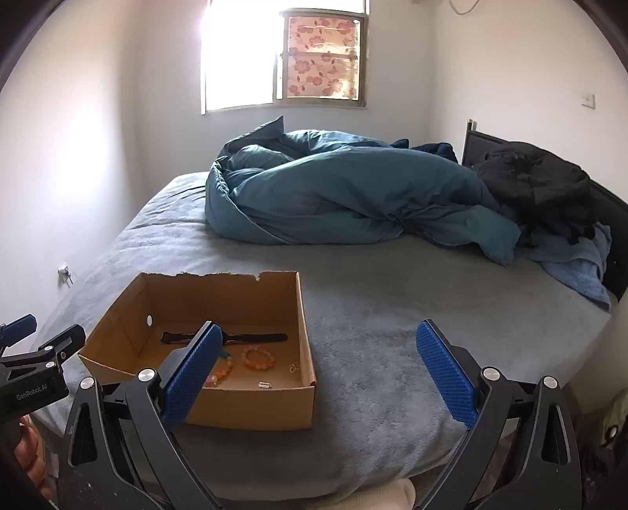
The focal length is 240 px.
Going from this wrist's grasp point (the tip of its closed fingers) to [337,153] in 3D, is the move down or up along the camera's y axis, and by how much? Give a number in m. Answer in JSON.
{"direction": "up", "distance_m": 0.332}

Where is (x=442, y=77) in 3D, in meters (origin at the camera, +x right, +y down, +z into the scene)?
(1.065, -1.588, 1.481)

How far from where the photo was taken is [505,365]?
324 mm

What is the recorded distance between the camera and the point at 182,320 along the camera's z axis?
15.71 inches

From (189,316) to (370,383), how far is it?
0.339 metres

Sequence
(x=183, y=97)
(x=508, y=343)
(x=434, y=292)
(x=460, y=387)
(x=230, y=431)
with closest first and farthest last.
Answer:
(x=460, y=387)
(x=230, y=431)
(x=508, y=343)
(x=434, y=292)
(x=183, y=97)

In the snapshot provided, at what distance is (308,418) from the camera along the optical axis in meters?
0.230

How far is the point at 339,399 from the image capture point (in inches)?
11.60

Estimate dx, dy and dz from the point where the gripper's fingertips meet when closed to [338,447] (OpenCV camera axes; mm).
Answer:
(20, 190, 94)

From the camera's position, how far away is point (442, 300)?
0.502m

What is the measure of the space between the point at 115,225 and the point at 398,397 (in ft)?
6.867

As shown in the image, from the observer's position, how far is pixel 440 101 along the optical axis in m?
1.614

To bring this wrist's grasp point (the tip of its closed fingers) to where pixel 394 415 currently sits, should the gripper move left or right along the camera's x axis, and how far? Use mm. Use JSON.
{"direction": "right", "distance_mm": 97}

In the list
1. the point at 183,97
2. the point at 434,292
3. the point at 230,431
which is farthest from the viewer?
the point at 183,97

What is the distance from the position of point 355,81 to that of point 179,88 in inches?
61.02

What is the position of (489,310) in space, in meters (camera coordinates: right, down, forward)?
(0.396, 0.124, 0.461)

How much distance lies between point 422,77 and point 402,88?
262 millimetres

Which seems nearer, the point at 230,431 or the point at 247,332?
the point at 230,431

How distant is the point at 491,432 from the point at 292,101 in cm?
219.9

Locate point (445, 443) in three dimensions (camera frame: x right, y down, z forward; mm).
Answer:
(159, 237, 210)

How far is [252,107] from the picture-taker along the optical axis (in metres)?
1.672

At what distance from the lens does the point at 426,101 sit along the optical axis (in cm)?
175.1

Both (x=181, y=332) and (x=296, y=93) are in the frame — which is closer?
(x=181, y=332)

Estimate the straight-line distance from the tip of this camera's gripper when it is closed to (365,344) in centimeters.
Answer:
29.8

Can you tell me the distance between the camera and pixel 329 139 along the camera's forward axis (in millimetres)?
792

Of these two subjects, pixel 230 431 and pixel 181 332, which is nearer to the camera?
pixel 230 431

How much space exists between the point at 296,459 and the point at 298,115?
2135 mm
